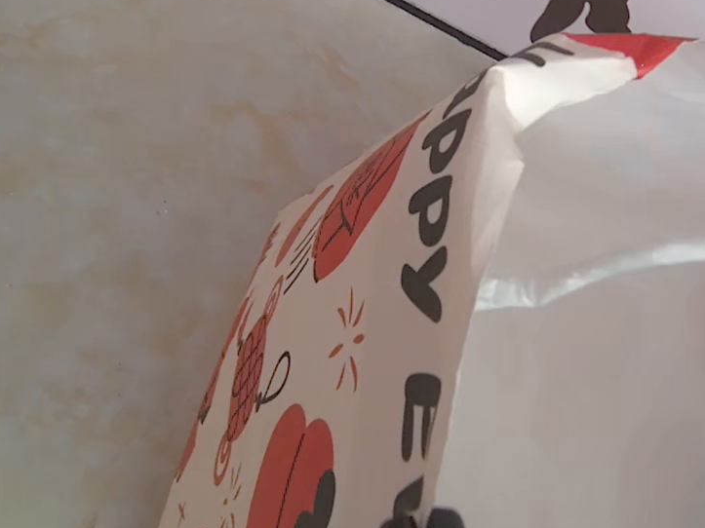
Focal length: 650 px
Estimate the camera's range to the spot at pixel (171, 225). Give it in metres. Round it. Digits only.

0.43

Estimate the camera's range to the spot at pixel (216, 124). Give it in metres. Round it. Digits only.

0.47

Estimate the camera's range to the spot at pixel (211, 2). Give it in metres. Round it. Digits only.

0.51

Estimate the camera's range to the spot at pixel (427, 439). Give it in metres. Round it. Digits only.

0.09

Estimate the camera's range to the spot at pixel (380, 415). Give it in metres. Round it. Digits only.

0.10

